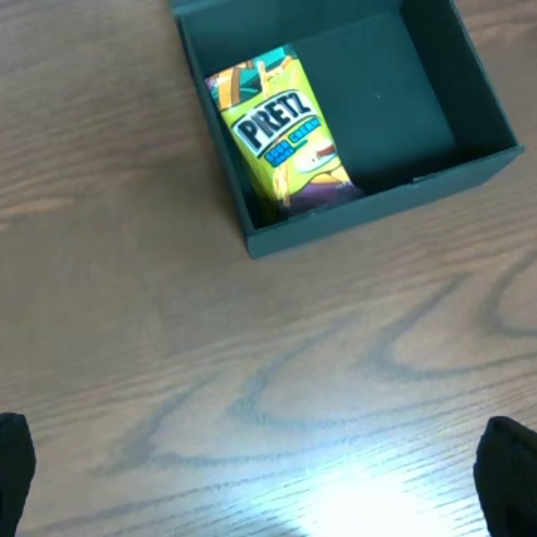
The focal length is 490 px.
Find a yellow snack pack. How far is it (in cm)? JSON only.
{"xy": [261, 91], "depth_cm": 39.3}
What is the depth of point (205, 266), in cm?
40.6
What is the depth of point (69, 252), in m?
0.413
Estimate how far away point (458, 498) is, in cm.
36.5
